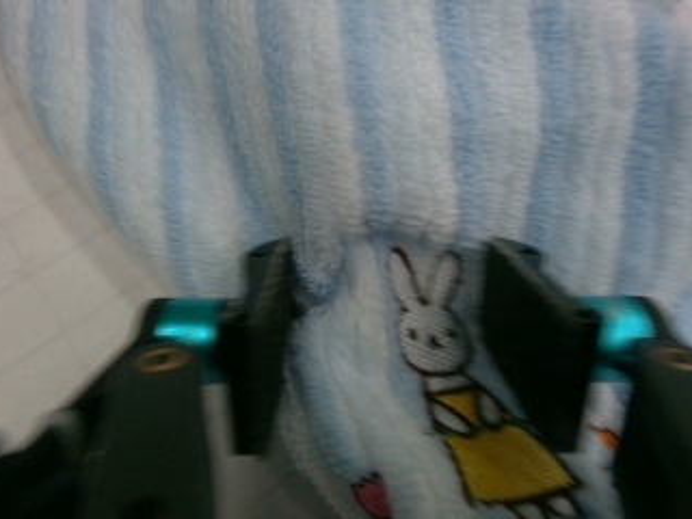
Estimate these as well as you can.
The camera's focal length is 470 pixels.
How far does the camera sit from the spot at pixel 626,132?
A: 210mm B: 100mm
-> B
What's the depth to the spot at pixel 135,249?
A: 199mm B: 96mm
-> B
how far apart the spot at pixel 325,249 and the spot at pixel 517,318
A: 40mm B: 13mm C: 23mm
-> A
